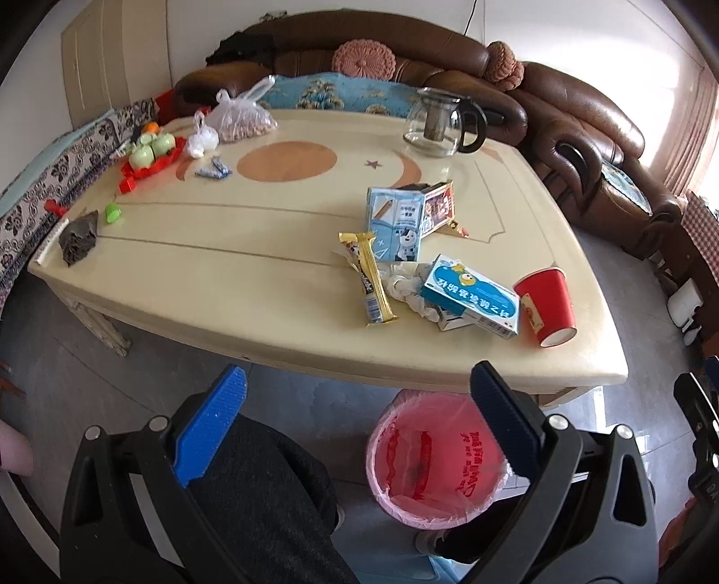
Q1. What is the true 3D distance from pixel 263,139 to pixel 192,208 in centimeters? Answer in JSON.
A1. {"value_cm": 29.5}

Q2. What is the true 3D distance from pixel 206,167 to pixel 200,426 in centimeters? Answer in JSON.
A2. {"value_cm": 59.0}

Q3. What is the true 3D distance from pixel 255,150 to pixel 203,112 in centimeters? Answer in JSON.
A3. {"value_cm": 33.8}

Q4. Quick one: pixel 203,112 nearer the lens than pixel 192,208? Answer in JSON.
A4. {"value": false}

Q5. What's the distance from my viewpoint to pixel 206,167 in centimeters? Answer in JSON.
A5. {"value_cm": 48.9}

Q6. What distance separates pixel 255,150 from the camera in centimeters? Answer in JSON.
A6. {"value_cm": 53.9}

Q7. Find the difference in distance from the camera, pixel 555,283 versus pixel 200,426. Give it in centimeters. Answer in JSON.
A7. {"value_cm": 20.7}

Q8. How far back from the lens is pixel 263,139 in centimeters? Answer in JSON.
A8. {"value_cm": 57.9}

